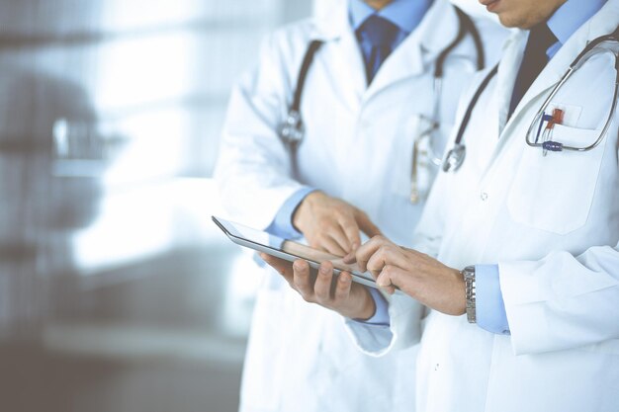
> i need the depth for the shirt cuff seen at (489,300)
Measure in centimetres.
~124.4 centimetres
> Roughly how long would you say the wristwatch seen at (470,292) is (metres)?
~0.069 metres
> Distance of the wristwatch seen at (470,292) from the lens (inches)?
~49.4 inches
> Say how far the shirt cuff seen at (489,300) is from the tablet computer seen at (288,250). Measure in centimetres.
~26.2 centimetres
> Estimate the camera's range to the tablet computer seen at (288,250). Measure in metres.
~1.320 metres
